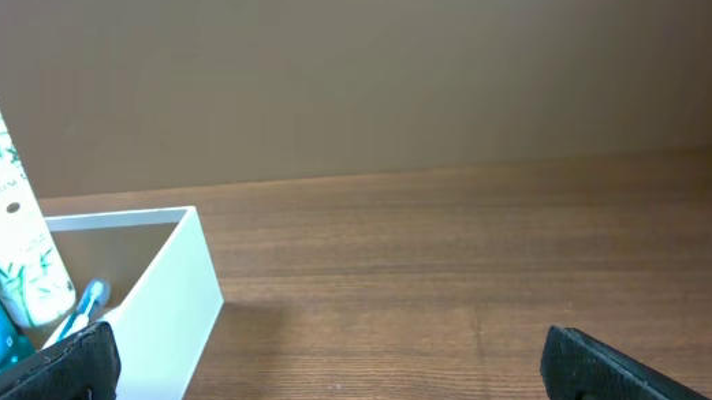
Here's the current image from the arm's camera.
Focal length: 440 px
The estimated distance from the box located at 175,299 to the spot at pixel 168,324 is 1.9cm.
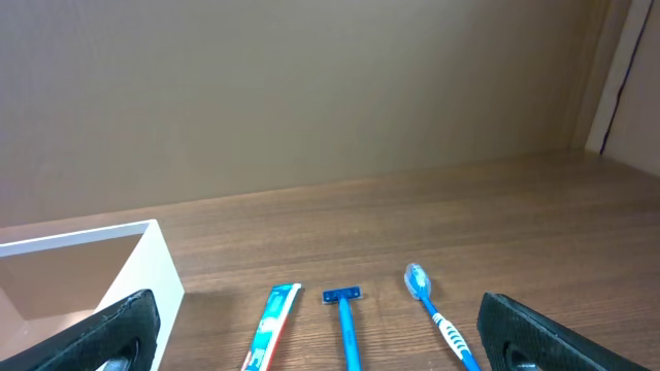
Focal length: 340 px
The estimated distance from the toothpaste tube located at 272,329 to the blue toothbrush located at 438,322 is 15.4cm.
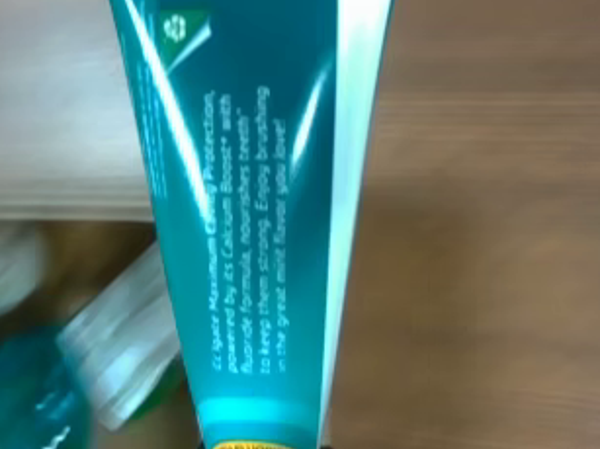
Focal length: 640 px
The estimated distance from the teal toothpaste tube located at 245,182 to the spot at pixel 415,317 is 21.5cm.
